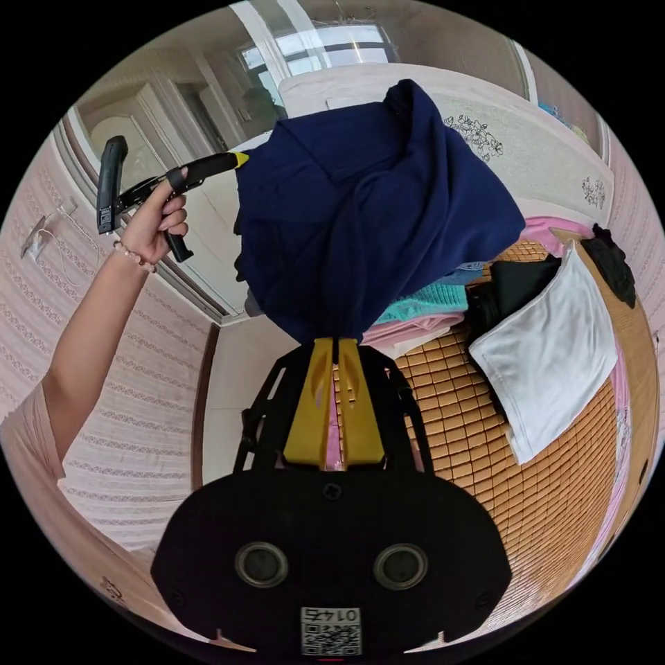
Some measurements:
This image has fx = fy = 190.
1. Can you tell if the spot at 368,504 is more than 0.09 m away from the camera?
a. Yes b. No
b. No
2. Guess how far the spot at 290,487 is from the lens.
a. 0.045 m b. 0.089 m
a. 0.045 m
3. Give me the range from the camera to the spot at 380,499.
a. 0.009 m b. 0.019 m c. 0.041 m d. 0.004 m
c. 0.041 m
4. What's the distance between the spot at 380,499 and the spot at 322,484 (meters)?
0.017 m.
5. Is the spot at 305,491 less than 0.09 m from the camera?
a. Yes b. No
a. Yes
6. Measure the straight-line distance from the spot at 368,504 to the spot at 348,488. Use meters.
0.007 m.
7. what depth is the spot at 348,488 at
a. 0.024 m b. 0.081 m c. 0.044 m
c. 0.044 m
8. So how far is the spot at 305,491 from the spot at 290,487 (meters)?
0.005 m.
